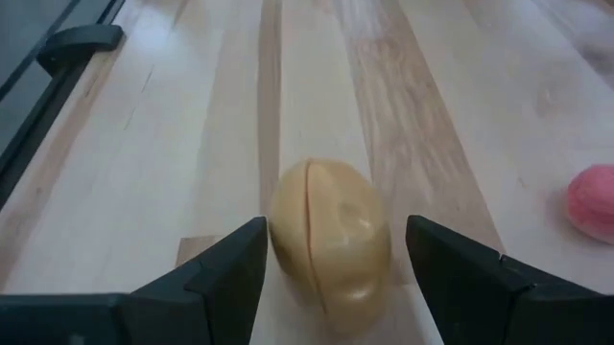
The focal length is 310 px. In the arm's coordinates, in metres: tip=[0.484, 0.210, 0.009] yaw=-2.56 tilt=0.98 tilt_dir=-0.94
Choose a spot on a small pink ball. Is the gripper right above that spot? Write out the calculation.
Small pink ball: at (591, 186)
Spot straight below the gripper: (337, 227)
Error right in the picture ~ 0.096 m
Error up in the picture ~ 0.016 m
Picture right, in the arm's axes = (cos(yaw), sin(yaw)) = (cos(-2.56), sin(-2.56)) = (-0.836, -0.549)
Picture up, in the arm's axes = (-sin(yaw), cos(yaw)) = (0.549, -0.836)
Move = error right * picture right + error up * picture up = 0.096 * (-0.836, -0.549) + 0.016 * (0.549, -0.836) = (-0.071, -0.066) m
Target = tip + move = (0.484, 0.210) + (-0.071, -0.066) = (0.413, 0.144) m
Distance to move = sqrt((-0.071)**2 + (-0.066)**2) = 0.097 m
Lined up (within 0.02 m)? 0.097 >= 0.02, so no
